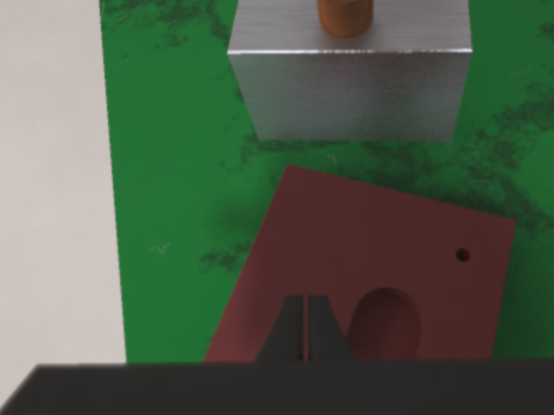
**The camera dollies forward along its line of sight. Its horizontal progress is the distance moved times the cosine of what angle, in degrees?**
61

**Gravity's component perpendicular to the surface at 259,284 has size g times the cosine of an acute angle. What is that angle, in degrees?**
0

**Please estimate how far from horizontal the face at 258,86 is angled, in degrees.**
90

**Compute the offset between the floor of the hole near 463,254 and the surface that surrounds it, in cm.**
0.5

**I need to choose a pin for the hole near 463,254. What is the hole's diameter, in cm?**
0.5

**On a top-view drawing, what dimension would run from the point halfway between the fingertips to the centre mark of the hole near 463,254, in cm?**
6.1

